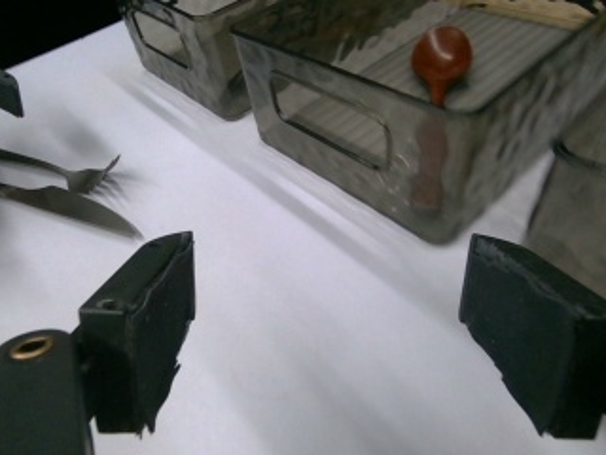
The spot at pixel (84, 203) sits 25.9 centimeters from the camera.
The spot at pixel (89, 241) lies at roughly 24.2 centimeters from the camera.
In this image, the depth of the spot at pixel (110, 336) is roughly 6.4 centimeters.
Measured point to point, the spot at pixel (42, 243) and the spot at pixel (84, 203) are 3.4 centimeters apart.
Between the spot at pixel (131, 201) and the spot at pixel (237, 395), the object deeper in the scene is the spot at pixel (131, 201).
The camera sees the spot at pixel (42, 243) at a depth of 24.7 centimeters.
